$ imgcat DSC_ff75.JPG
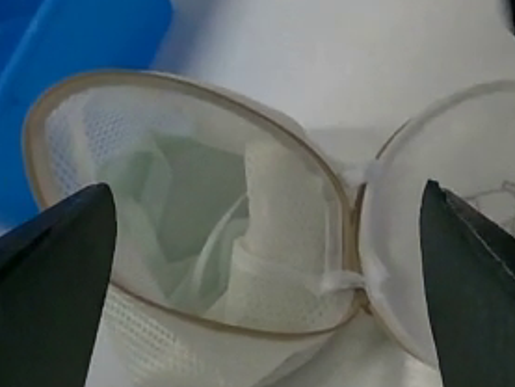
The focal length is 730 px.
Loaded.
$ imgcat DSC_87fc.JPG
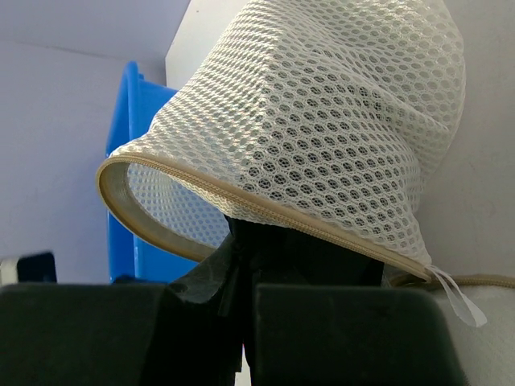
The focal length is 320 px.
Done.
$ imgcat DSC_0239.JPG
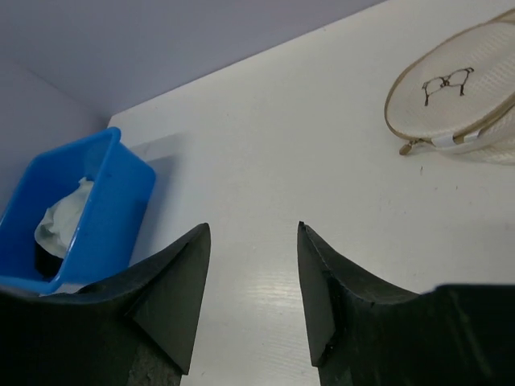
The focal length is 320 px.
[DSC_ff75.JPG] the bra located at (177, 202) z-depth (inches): 18.1
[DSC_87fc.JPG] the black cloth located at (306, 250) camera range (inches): 4.5
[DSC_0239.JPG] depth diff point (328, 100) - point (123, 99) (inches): -15.3
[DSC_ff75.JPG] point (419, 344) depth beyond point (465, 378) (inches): 10.0
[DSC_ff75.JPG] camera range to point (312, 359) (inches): 16.5
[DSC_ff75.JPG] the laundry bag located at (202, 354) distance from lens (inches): 14.7
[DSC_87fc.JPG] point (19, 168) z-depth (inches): 23.5
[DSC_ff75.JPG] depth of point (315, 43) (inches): 21.3
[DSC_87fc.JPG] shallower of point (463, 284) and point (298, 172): point (298, 172)
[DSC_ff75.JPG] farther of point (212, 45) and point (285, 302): point (212, 45)
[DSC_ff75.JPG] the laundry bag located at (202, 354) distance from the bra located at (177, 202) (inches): 4.6
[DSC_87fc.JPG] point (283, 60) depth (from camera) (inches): 4.5
